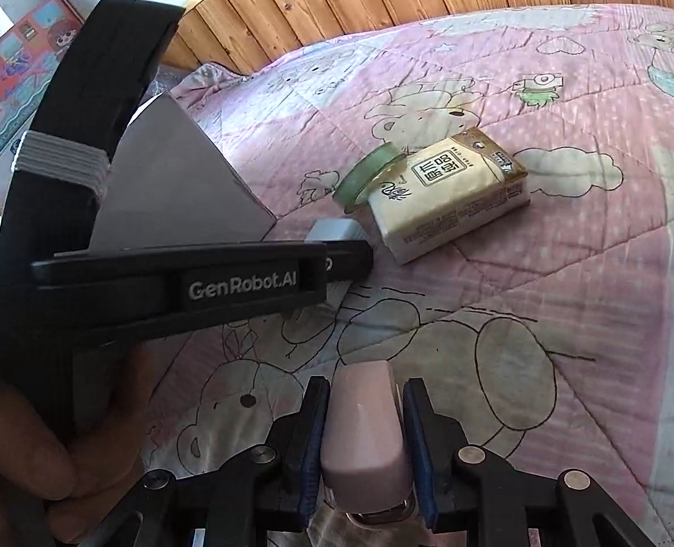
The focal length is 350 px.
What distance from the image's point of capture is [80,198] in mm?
69

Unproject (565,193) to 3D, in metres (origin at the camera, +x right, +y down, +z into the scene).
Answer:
(0.112, -0.042, 0.146)

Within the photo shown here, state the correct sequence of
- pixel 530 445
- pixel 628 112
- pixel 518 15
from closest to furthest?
pixel 530 445 → pixel 628 112 → pixel 518 15

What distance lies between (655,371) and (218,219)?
0.783ft

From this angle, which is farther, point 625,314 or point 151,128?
point 151,128

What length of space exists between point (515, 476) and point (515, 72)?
0.291 meters

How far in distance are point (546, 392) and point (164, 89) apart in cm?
90.2

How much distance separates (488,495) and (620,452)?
2.55 inches

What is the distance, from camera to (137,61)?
71 millimetres

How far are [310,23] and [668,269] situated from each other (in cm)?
62.2

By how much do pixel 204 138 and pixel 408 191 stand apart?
12.5cm

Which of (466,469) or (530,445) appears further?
(530,445)

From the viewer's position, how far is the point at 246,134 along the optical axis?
407mm

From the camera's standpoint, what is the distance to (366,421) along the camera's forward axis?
0.095 meters

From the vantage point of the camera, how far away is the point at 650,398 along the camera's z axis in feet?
0.262

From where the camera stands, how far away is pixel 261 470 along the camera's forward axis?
0.071 metres

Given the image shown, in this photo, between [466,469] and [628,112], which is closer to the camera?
[466,469]

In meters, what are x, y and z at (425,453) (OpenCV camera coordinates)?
(0.021, 0.045, 0.077)

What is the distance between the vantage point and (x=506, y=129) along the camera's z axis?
19.3cm

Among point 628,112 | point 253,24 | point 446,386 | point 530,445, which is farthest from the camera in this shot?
point 253,24

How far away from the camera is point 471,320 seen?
0.135 m

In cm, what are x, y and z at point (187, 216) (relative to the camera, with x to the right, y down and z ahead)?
(-9.1, -3.5, 19.9)

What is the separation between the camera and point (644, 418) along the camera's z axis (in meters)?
0.077
